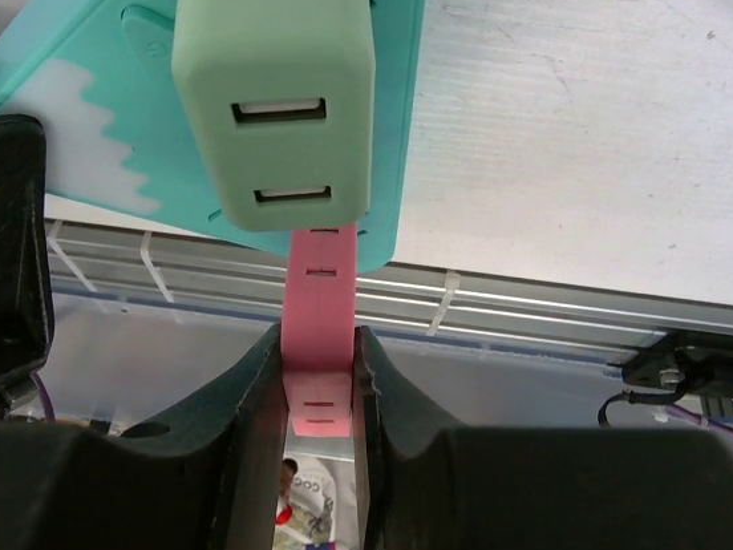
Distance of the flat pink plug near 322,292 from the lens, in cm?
11.8 cm from the camera.

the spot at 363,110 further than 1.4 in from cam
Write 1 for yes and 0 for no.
1

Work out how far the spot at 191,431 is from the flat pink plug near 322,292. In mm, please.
Close to 50 mm.

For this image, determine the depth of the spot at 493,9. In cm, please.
The camera is 13.7 cm from the spot at 493,9.

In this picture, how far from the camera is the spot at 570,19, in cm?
Estimated at 13.7 cm.

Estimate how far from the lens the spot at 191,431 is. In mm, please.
Somewhere near 74 mm.

